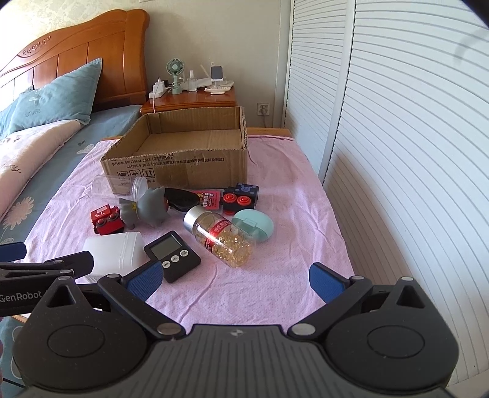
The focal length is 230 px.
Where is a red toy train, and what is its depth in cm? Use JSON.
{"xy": [105, 219], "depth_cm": 30.5}
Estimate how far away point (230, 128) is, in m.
0.558
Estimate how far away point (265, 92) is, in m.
1.340
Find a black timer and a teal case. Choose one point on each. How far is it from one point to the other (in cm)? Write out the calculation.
Black timer: at (172, 255), depth ≈ 28.3 cm
Teal case: at (253, 225), depth ≈ 30.6 cm
Difference in the image plane ≈ 11.3 cm
Depth difference = 30.6 - 28.3 = 2.3 cm
Total distance = √(difference in the image plane² + depth difference²) = √(11.3² + 2.3²) = 11.5 cm
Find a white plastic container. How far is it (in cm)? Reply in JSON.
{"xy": [112, 250], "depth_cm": 24.8}
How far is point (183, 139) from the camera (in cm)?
52.3
